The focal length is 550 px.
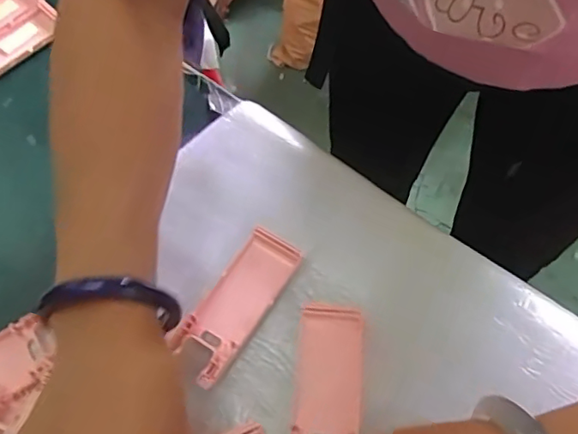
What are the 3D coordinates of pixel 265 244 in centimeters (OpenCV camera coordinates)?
(-1.6, 1.9, 37.4)

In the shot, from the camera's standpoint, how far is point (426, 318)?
0.364 meters

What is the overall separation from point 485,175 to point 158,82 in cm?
44.6

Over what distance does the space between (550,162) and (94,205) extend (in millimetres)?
478

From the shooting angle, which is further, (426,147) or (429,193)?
(429,193)

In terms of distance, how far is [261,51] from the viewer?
148.1 cm

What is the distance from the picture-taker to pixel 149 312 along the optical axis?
267mm

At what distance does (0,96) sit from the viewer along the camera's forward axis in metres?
0.461

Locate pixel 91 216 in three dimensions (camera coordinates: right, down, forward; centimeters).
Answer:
(-10.3, 0.0, 28.6)

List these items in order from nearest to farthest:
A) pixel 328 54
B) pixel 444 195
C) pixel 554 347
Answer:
pixel 554 347 < pixel 328 54 < pixel 444 195

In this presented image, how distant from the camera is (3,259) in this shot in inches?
15.84

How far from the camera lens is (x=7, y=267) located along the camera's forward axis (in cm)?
40.3

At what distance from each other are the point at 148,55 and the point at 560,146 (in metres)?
0.444

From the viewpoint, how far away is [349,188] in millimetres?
404

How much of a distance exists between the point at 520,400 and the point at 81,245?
264 millimetres

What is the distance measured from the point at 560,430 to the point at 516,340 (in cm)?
10.3

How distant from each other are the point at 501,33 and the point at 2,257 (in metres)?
0.363

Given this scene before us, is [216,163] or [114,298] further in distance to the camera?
[216,163]

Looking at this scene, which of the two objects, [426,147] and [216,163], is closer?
[216,163]

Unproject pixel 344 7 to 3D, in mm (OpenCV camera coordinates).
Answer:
(55, -210, 549)

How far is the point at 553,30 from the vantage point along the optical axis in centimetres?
26.0

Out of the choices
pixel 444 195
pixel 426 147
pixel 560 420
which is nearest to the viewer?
pixel 560 420

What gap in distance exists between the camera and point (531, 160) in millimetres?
591
